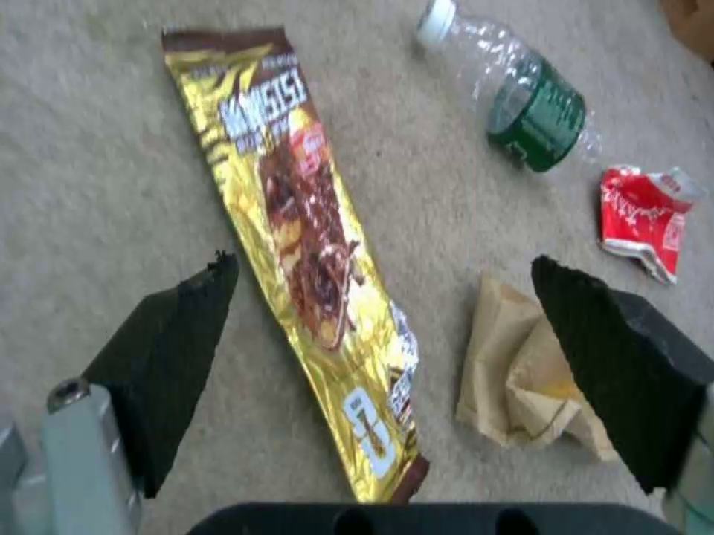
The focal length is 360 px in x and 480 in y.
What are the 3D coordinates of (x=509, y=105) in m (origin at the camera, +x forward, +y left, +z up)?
(0.300, -0.126, 0.102)

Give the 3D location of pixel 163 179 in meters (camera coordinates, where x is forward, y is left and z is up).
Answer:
(0.164, 0.089, 0.031)

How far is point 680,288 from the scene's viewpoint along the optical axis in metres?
0.438

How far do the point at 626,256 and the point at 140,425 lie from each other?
0.450m

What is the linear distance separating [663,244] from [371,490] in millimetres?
426

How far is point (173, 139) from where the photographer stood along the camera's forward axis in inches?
6.75

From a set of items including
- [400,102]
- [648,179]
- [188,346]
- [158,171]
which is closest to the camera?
[188,346]

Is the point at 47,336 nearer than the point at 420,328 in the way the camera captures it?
Yes

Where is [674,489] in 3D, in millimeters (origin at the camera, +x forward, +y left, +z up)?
(77, -67, -35)

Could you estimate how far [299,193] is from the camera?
190 millimetres

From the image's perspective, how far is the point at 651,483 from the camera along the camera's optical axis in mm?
81

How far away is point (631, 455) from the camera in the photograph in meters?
0.086

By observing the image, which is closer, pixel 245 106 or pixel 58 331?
pixel 58 331

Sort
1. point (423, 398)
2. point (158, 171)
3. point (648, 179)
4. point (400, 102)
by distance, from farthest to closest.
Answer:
point (648, 179) → point (400, 102) → point (423, 398) → point (158, 171)

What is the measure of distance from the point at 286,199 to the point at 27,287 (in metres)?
0.105

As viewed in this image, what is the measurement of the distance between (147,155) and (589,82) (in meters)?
0.515

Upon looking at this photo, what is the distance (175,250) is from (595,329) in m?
0.159

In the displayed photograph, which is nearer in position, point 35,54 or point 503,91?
point 35,54

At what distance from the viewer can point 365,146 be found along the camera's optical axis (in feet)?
0.763

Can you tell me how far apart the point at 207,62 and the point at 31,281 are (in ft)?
0.348

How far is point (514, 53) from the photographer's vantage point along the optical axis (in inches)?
11.48

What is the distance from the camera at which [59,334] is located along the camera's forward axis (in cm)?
13.2

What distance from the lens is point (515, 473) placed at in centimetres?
22.8
